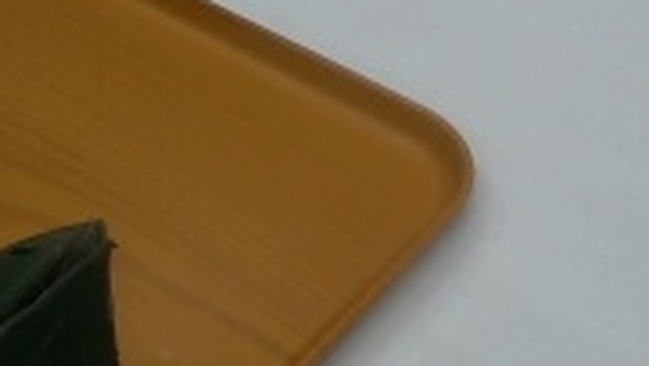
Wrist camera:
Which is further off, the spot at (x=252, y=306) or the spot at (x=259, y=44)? The spot at (x=259, y=44)
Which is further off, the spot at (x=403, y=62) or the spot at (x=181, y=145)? The spot at (x=403, y=62)
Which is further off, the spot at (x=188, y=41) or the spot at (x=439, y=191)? The spot at (x=188, y=41)
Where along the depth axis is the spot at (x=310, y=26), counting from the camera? 32.7 centimetres
